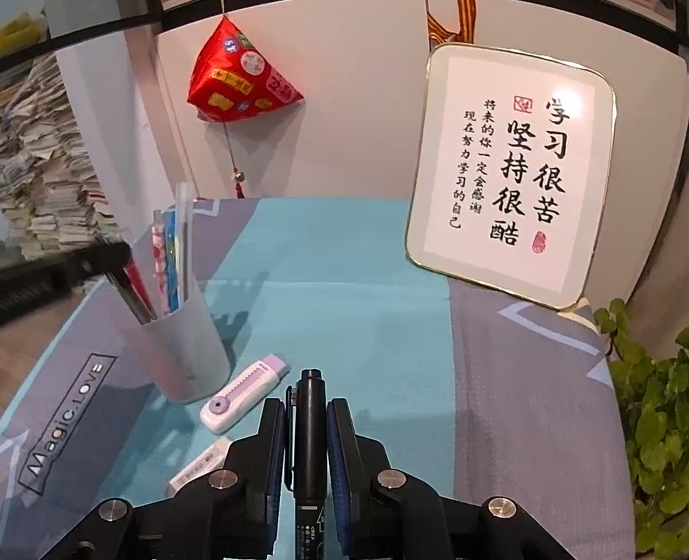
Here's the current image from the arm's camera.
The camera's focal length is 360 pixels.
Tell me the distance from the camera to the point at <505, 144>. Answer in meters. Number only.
0.308
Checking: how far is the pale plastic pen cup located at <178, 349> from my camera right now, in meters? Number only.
0.232
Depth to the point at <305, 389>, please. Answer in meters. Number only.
0.120
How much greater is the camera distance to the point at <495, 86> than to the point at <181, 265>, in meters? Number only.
0.058
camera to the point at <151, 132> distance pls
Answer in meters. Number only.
0.635
